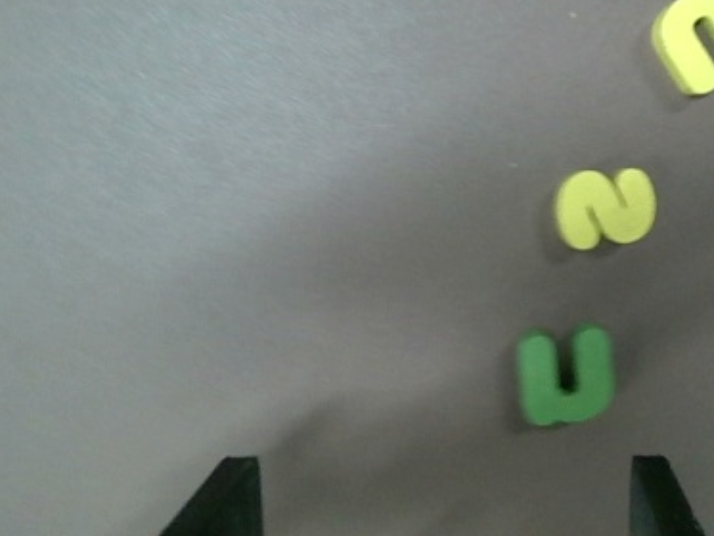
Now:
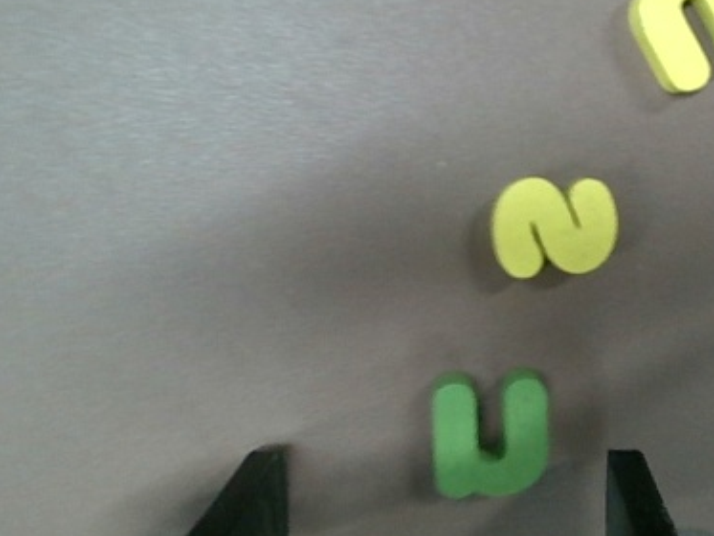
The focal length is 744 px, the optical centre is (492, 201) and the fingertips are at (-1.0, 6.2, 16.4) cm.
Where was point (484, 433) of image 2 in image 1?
[561, 374]
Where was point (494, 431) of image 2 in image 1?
[569, 372]
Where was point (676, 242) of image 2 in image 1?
[702, 212]
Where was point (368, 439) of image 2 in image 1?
[468, 384]
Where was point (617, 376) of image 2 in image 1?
[666, 320]
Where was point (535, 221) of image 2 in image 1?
[590, 204]
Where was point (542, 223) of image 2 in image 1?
[596, 205]
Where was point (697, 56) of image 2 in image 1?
[708, 65]
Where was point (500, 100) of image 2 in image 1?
[554, 111]
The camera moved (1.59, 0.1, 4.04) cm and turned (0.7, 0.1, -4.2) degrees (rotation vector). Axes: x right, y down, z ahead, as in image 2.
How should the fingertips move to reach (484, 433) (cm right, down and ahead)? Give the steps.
In image 1: (561, 374)
Lens distortion: small
Corrected for the turn = (561, 374) rotated by (-0.7, -0.1, 4.2) degrees = (547, 388)
Disparity in x = 547 - 484 = 63 px
Pixels from centre = 547 - 492 = 55 px
Depth = (focal length * move right - pixels from centre * move ahead) / disparity = (744 * 1.59 - 55 * 4.04) / 63 = (1182.96 - 222.2) / 63 = 960.76 / 63 = 15.3 cm
Right of the camera = (x - centre x) * depth / focal length = (484 - 492) * 15.3 / 744 = -0.2 cm
Down from the camera = (y - centre y) * depth / focal length = (433 - 201) * 15.3 / 744 = 4.8 cm
From the fingertips = (right, down, depth) - fingertips = (-0.2, 4.8, 15.3) - (-1.0, 6.2, 16.4) = (0.8, -1.4, -1.1) cm
If I closed now, would that point be between the fingertips? maybe
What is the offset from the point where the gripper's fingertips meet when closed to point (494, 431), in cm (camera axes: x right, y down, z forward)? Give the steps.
In image 1: (569, 372)
Lens distortion: small
Corrected for the turn = (569, 372) rotated by (-0.7, -0.1, 4.2) degrees = (555, 387)
Disparity in x = 555 - 494 = 61 px
Pixels from centre = 555 - 492 = 63 px
Depth = (focal length * move right - pixels from centre * move ahead) / disparity = (744 * 1.59 - 63 * 4.04) / 61 = (1182.96 - 254.52) / 61 = 928.44 / 61 = 15.2 cm
Right of the camera = (x - centre x) * depth / focal length = (494 - 492) * 15.2 / 744 = 0.0 cm
Down from the camera = (y - centre y) * depth / focal length = (431 - 201) * 15.2 / 744 = 4.7 cm
From the fingertips = (right, down, depth) - fingertips = (0.0, 4.7, 15.2) - (-1.0, 6.2, 16.4) = (1.0, -1.5, -1.2) cm
If I closed now, would that point be between the fingertips? maybe
